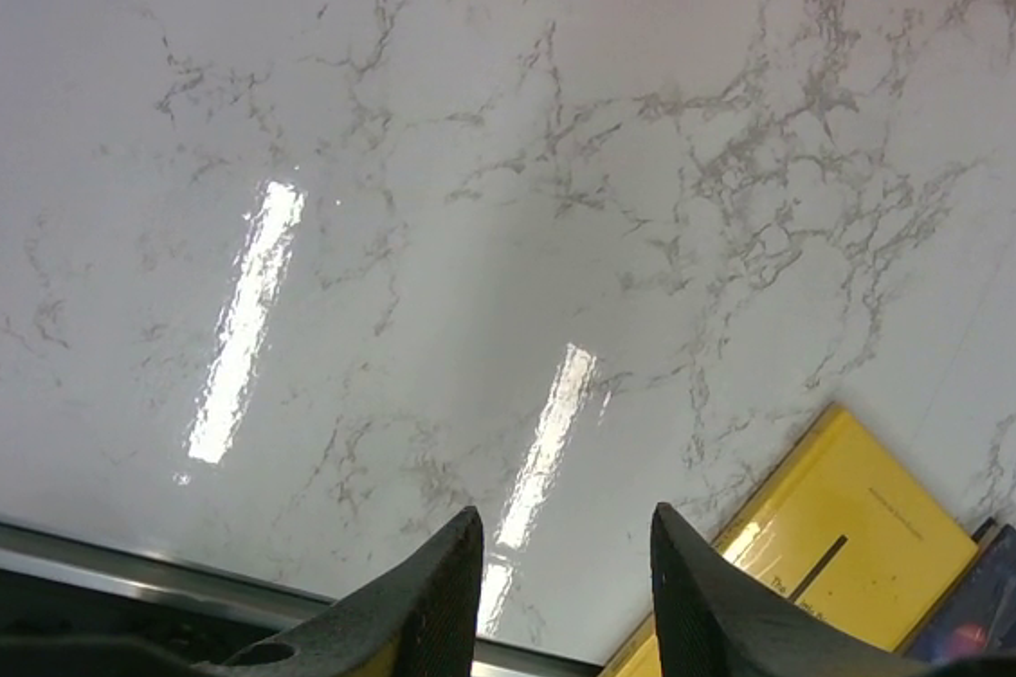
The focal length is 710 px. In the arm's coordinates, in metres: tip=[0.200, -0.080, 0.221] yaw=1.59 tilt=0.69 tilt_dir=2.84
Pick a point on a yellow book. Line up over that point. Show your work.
Yellow book: at (842, 530)
Going straight down, the gripper lands at: (456, 376)
Error right in the picture ≈ 0.219 m
Error up in the picture ≈ -0.097 m
Picture right, in the arm's axes = (cos(yaw), sin(yaw)) = (cos(1.59), sin(1.59)) = (-0.019, 1.000)
Picture up, in the arm's axes = (-sin(yaw), cos(yaw)) = (-1.000, -0.019)
Move = error right * picture right + error up * picture up = 0.219 * (-0.019, 1.000) + (-0.097) * (-1.000, -0.019) = (0.093, 0.221) m
New position = tip + move = (0.200, -0.080) + (0.093, 0.221) = (0.293, 0.141) m
Length of the move = sqrt(0.093^2 + 0.221^2) = 0.240 m
Lined up before the move (within 0.02 m)? 0.240 >= 0.02, so no
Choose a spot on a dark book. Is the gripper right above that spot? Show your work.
Dark book: at (1011, 605)
Going straight down, the gripper lands at: (456, 376)
Error right in the picture ≈ 0.346 m
Error up in the picture ≈ -0.160 m
Picture right, in the arm's axes = (cos(yaw), sin(yaw)) = (cos(1.59), sin(1.59)) = (-0.019, 1.000)
Picture up, in the arm's axes = (-sin(yaw), cos(yaw)) = (-1.000, -0.019)
Move = error right * picture right + error up * picture up = 0.346 * (-0.019, 1.000) + (-0.160) * (-1.000, -0.019) = (0.153, 0.349) m
New position = tip + move = (0.200, -0.080) + (0.153, 0.349) = (0.353, 0.269) m
Length of the move = sqrt(0.153^2 + 0.349^2) = 0.381 m
Lined up (within 0.02 m)? 0.381 >= 0.02, so no
